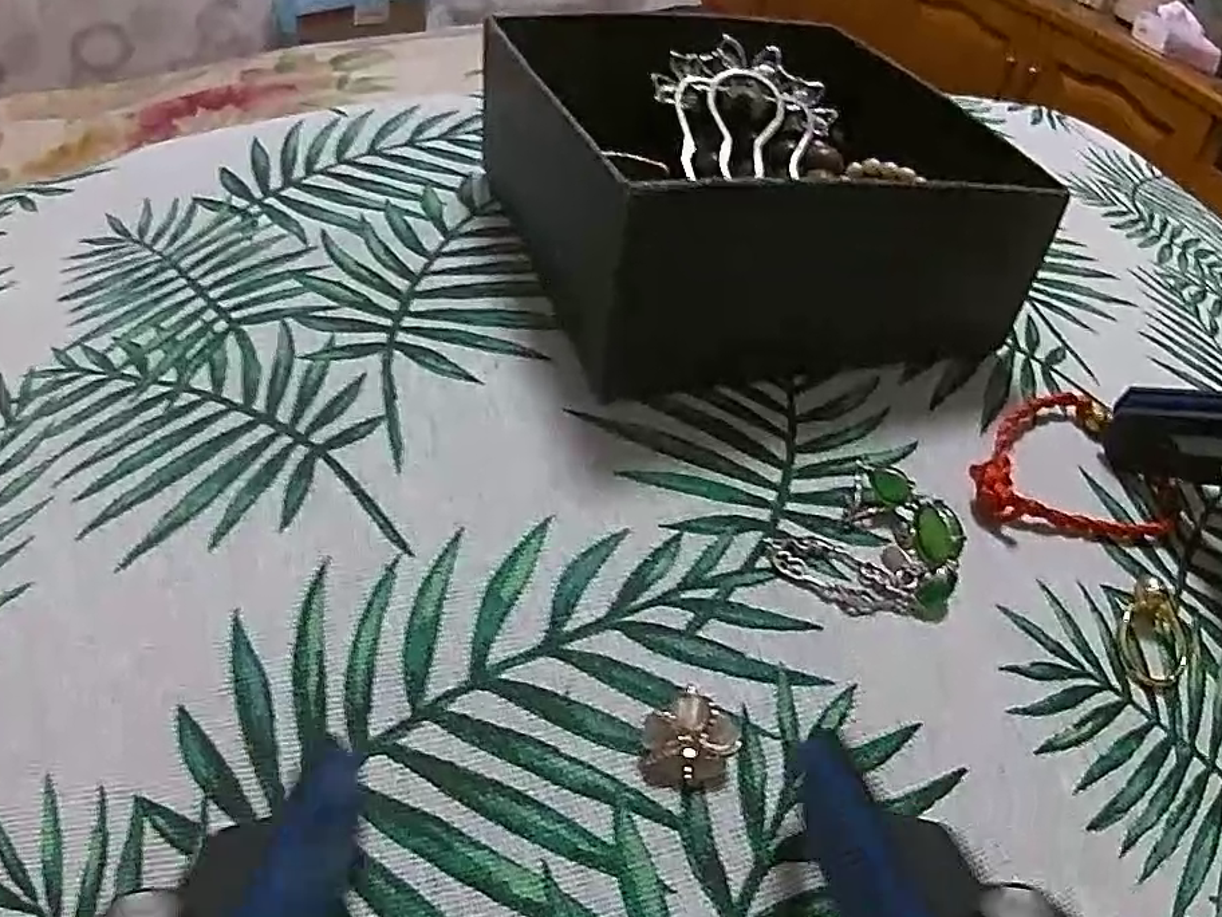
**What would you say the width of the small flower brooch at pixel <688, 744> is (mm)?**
16

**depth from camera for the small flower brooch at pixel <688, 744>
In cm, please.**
13.5

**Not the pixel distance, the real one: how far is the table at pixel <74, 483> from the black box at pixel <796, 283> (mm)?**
170

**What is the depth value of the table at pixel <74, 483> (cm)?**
16.3

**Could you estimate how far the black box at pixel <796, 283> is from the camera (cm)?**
17.4

